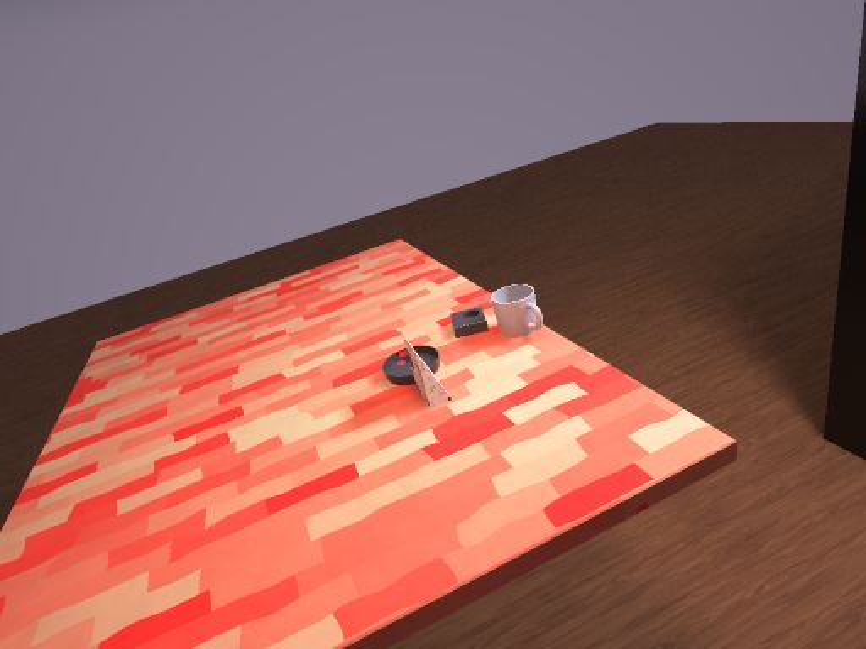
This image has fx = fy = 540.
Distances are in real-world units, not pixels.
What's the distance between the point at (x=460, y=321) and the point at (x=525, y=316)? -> 125 millimeters
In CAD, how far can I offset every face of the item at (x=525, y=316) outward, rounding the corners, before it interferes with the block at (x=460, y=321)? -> 20 millimeters
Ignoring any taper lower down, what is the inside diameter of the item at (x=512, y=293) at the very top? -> 66 millimeters
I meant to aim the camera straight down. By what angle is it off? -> 65°
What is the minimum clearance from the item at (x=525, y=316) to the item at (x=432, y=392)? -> 146 millimeters
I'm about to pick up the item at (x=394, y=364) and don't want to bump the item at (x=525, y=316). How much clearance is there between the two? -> 112 millimeters
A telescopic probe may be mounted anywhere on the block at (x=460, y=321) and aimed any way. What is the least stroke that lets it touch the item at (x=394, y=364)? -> 61 millimeters
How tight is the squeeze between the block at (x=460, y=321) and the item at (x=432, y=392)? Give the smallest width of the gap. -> 125 millimeters
